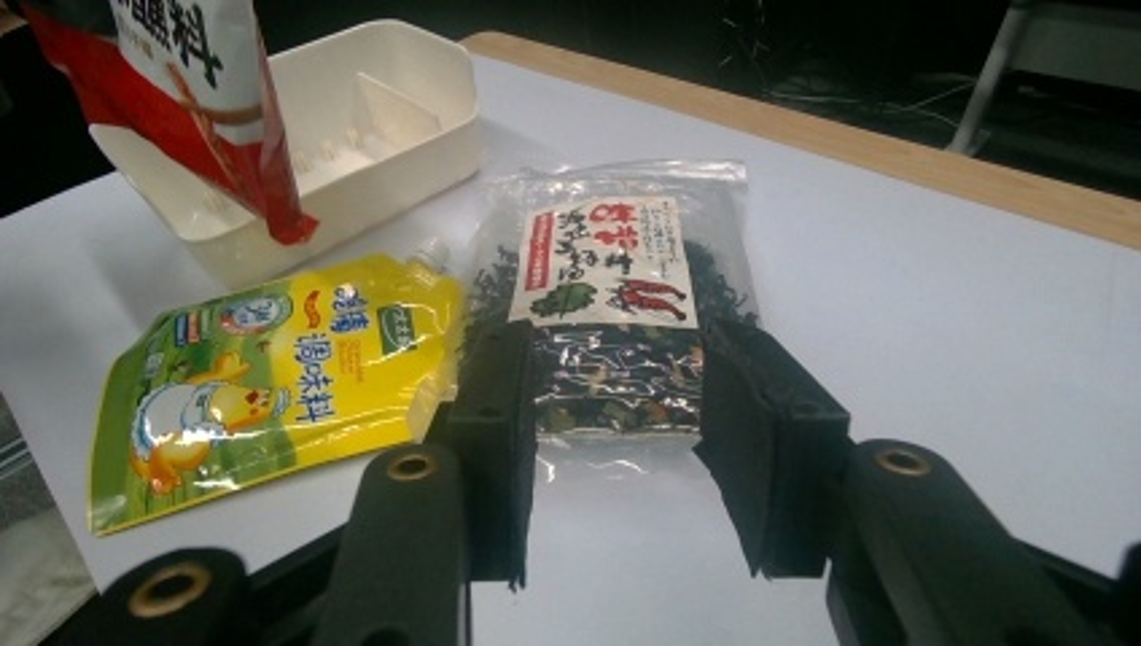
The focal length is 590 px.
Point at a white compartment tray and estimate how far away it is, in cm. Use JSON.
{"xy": [337, 127], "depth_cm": 50.2}
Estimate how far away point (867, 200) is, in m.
0.406
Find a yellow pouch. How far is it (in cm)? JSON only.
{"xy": [256, 383], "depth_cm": 30.9}
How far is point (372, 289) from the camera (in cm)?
36.4
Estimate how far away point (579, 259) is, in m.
0.343
